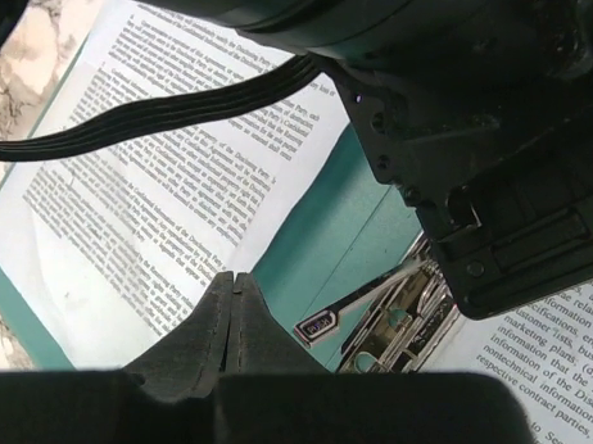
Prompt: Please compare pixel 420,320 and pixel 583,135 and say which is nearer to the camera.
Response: Pixel 583,135

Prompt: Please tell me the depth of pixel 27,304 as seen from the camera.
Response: 0.290 m

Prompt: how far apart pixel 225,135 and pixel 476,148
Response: 0.176 m

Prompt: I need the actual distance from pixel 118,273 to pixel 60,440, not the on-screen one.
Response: 0.250 m

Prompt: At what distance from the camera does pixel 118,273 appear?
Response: 0.265 m

